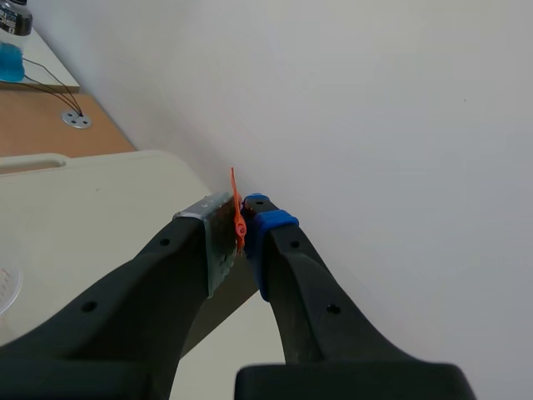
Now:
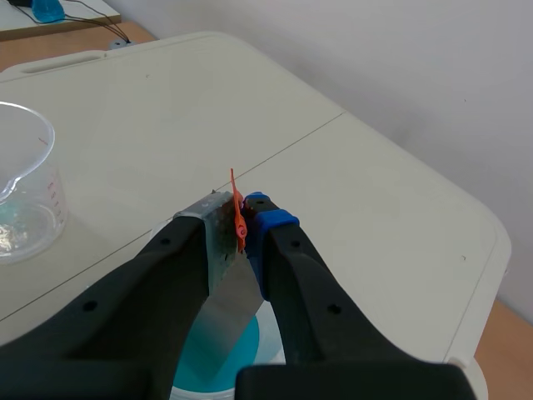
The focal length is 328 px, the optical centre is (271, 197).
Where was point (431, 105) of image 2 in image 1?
[320, 246]
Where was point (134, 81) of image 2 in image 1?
[84, 192]
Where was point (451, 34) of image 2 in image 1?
[338, 204]
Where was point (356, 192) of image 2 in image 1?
[244, 320]
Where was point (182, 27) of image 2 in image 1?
[136, 119]
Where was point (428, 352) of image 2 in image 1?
out of view
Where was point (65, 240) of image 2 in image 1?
out of view
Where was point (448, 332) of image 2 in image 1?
out of view
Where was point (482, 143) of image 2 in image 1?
[350, 284]
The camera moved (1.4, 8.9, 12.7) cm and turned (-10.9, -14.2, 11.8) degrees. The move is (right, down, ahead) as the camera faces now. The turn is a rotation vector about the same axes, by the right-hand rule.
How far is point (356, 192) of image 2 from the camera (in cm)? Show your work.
Match in image 1: (244, 320)
Lens distortion: small
With the camera's turn undone = (244, 320) rotated by (10.9, 14.2, -11.8) degrees = (344, 249)
Disparity in y = 249 - 192 = 57 px
Pixels from centre = 249 - 197 = 52 px
Depth = (focal length * move down - pixels from centre * move ahead) / disparity = (328 * 8.9 - 52 * 12.7) / 57 = (2919.2 - 660.4) / 57 = 2258.8 / 57 = 39.6 cm
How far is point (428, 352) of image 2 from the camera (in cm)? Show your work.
Match in image 1: out of view, so can't triangulate
Depth: about 28.7 cm
